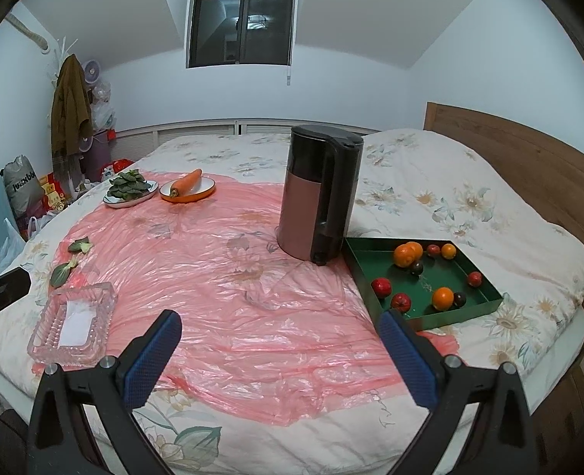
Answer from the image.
### What's the camera's distance to the bed at (441, 184) in centimeters? No need to be exact. Answer in JSON.
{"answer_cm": 75}

### Estimate the distance from the camera to the pink plastic sheet at (226, 292). Answer in centimeters. No need to be exact. Answer in JSON.
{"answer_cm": 33}

### how far away is the kettle at (320, 192) from the camera in this shot
Answer in centimeters. No need to be exact. Answer in JSON.
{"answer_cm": 38}

### From the camera, how far is the spot at (223, 290) in centimeters? No need to be exact. Answer in JSON.
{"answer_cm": 34}

